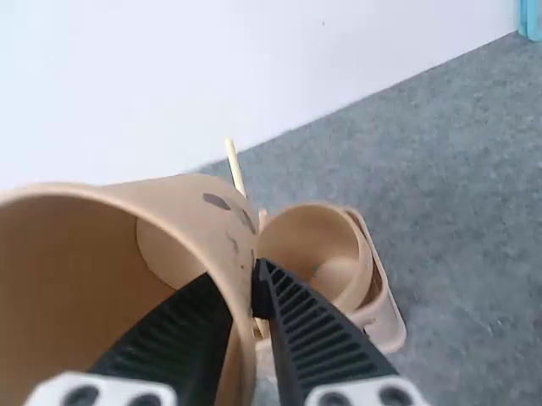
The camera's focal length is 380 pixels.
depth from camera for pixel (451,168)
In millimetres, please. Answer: The camera is 414 millimetres from pixel (451,168).
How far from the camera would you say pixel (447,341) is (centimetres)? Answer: Close to 33.8 centimetres.
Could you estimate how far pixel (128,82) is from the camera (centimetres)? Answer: Somewhere near 42.9 centimetres.
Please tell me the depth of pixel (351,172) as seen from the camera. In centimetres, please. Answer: It's about 46.4 centimetres away.
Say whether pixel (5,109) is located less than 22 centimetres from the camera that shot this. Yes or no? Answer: No
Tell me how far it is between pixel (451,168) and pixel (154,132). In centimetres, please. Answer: About 35.8 centimetres apart.
